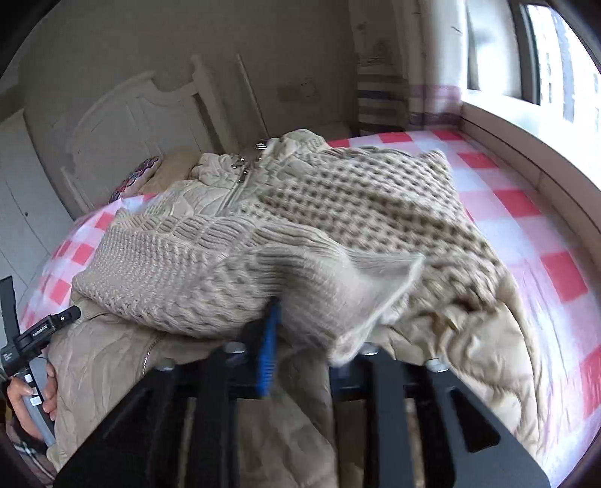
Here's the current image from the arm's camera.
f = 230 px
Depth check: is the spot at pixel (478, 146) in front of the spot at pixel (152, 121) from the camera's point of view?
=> yes
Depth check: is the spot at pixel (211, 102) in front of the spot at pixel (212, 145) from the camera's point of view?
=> yes
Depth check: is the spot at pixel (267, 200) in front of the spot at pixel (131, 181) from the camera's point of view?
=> yes
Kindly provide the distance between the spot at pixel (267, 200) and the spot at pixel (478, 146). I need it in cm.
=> 36
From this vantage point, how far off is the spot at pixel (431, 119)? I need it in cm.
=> 35
